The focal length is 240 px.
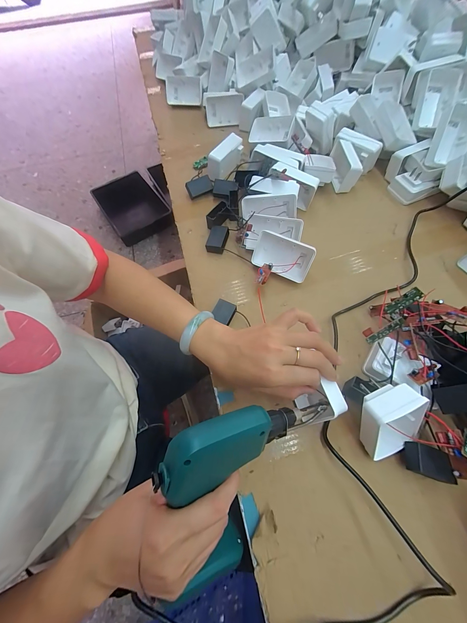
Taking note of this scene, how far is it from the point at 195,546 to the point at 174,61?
98.4cm

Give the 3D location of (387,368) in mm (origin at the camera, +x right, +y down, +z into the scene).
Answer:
(189, 70, 294)

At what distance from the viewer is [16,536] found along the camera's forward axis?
17.9 cm

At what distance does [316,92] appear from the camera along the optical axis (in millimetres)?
561

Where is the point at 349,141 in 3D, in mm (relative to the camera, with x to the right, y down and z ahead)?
(226, -331, 466)

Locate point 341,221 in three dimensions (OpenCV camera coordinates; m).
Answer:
(0.198, -0.166, 0.439)

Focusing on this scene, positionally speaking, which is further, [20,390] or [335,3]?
[335,3]

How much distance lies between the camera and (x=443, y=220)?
17.12 inches

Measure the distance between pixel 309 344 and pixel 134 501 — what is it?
212mm

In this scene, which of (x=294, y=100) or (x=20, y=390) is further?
(x=294, y=100)

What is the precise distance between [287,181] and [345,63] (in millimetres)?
474

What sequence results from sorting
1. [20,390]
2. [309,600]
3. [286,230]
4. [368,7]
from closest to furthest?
[20,390], [309,600], [286,230], [368,7]

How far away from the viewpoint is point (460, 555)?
23.7 cm

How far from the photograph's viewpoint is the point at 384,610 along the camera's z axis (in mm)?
223

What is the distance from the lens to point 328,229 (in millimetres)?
436

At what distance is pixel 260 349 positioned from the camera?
24.0cm

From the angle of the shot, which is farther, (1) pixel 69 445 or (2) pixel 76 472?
(2) pixel 76 472

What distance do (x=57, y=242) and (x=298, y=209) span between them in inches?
15.29

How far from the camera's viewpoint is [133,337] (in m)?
0.526

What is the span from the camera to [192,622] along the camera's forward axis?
0.652m

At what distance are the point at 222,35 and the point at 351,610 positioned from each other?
1.041 m

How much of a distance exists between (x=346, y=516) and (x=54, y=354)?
33.7cm

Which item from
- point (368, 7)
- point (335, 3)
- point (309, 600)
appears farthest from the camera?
point (335, 3)
